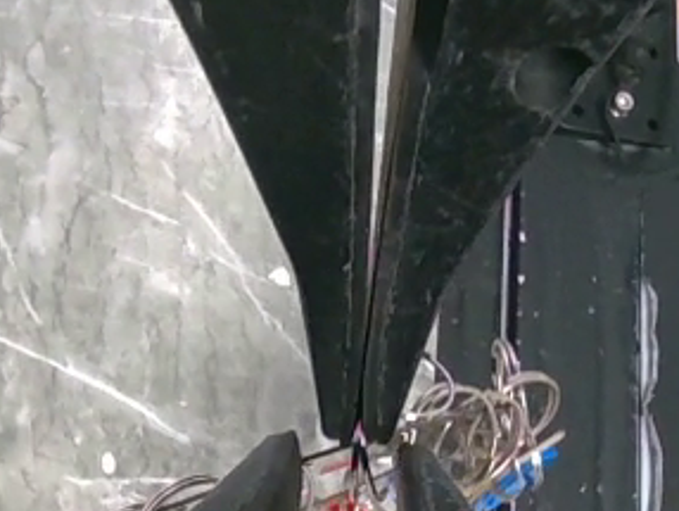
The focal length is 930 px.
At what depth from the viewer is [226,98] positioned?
3.76 inches

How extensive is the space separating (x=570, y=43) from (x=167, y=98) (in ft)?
1.169

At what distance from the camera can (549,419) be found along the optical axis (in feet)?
1.331

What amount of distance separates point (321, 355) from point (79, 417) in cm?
27.0

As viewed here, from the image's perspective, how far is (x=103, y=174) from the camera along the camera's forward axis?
1.341 ft

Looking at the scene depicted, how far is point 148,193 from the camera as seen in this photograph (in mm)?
410

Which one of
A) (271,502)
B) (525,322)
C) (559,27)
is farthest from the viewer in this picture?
(525,322)

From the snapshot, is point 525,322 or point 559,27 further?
point 525,322

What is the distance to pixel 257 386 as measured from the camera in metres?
0.393

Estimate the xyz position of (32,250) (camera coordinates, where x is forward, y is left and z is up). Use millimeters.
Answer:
(393, 127, 1)

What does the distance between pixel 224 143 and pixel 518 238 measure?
0.142 metres

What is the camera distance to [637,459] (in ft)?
1.348

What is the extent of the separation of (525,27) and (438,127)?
0.051 feet

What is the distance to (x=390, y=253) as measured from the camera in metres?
0.114

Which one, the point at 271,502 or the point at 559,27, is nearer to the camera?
the point at 559,27

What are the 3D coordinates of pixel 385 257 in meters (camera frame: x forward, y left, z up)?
(0.115, -0.006, 0.000)

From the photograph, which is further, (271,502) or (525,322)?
(525,322)

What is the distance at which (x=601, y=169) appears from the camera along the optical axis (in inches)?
17.86

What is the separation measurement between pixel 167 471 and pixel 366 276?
278 mm

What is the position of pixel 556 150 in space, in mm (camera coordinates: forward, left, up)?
(452, -105, 50)

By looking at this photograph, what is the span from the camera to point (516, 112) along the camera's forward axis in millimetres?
94

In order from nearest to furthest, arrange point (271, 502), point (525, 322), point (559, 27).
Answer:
point (559, 27)
point (271, 502)
point (525, 322)
